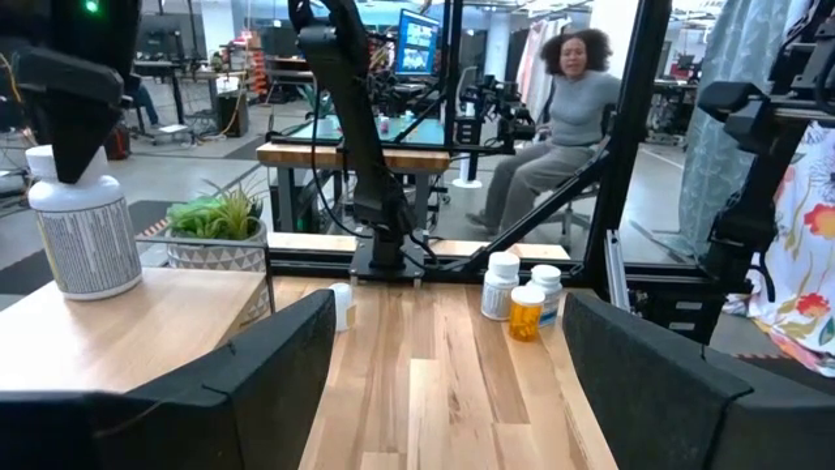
- the white-capped medicine bottle at (82, 214) side relative to gripper (left/right): Left.
- the white-capped medicine bottle at (82, 214) along-axis offset from the fingertips: 237 mm.
